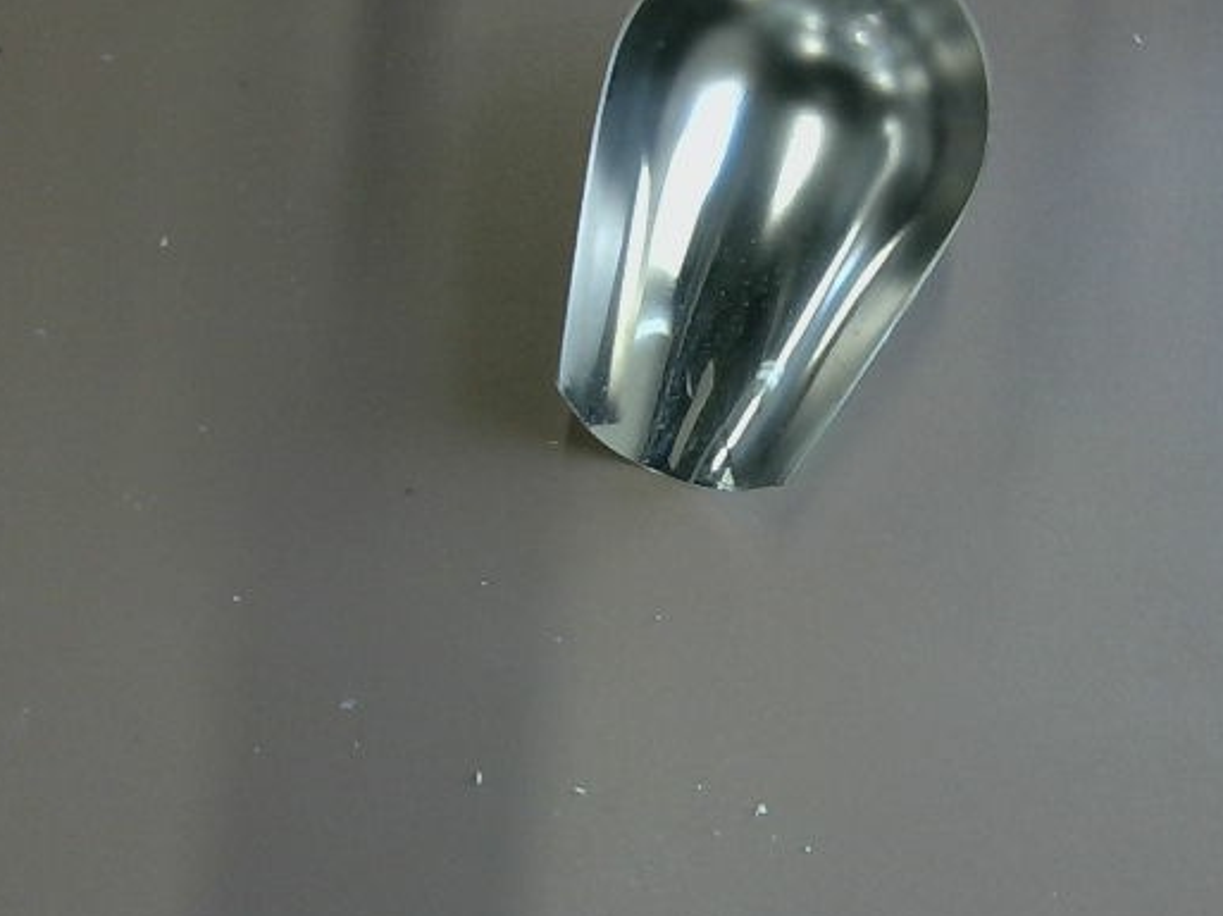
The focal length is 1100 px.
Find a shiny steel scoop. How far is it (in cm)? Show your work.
Location: (792, 125)
Edges: (595, 143), (952, 226)
Apparent size = √((952 − 595)² + (226 − 143)²) = 367 px
Physical size ≈ 9.3 cm
Distance from the camera = focal length × physical size ÷ apparent size = 1100 × 9.3 ÷ 367 = 27.9 cm
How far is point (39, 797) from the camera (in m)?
0.309
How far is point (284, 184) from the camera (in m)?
0.308
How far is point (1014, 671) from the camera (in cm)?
31.9
